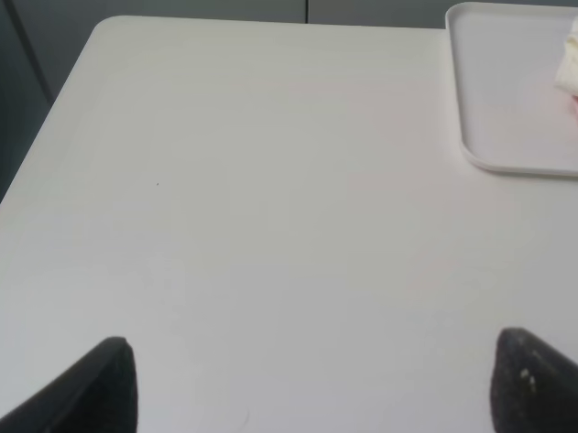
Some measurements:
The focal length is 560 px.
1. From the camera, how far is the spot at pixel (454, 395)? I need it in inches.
14.7 in.
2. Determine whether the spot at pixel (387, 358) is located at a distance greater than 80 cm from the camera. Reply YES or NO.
NO.
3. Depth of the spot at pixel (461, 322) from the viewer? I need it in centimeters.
40.9 cm.
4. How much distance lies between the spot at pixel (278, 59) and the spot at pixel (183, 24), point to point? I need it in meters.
0.129 m.
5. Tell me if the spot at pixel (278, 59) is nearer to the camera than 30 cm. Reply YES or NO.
NO.
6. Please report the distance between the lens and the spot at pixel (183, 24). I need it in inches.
25.4 in.
